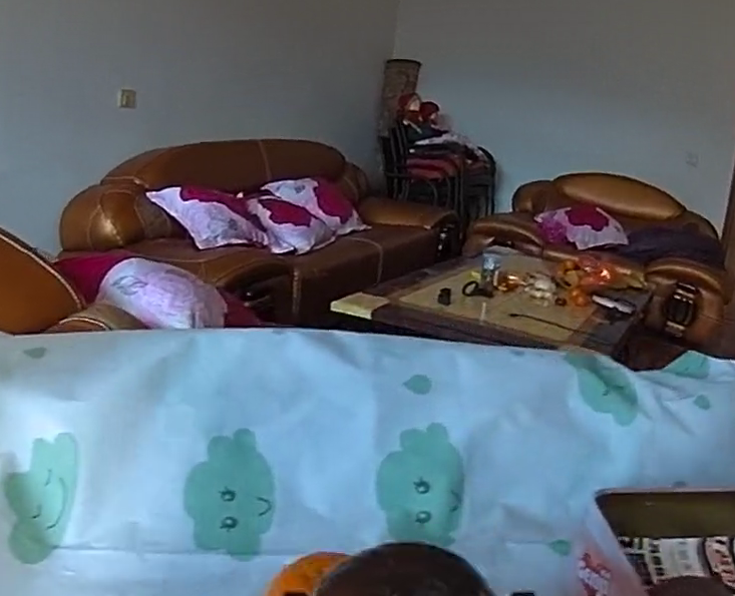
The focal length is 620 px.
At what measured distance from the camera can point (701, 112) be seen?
12.408 ft

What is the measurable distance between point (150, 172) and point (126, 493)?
8.408 ft

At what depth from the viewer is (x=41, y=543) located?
23.9 centimetres

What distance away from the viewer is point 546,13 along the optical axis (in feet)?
13.539

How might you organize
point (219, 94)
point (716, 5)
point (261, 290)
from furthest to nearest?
point (716, 5) → point (219, 94) → point (261, 290)

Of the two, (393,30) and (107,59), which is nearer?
(107,59)

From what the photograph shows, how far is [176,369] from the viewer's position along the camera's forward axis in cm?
30.7

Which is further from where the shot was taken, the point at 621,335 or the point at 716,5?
the point at 716,5

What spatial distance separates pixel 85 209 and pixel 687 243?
3227 millimetres

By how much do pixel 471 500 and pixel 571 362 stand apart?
4.18 inches

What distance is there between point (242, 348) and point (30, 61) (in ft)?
8.210

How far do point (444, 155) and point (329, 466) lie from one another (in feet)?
13.216

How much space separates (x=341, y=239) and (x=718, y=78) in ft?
9.788

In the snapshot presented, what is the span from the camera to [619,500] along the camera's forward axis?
0.787ft

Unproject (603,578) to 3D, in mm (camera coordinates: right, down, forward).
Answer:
(91, 104, 203)

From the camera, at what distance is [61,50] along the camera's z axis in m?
2.270

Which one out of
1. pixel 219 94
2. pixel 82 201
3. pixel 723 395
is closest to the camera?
pixel 723 395

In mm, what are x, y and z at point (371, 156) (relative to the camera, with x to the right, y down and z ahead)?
(20, -1080, 4578)

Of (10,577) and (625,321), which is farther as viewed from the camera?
(625,321)

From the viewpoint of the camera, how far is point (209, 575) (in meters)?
0.237

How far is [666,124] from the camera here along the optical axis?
153.96 inches

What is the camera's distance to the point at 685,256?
10.792 ft

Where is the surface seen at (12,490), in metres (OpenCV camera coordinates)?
(-0.173, 0.081, 0.249)
